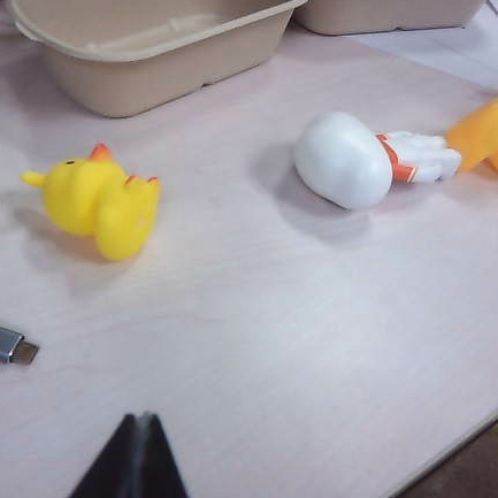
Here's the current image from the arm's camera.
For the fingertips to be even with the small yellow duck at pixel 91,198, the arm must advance 12.7 centimeters.
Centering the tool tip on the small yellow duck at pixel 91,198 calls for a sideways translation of 3.4 centimeters to the left.
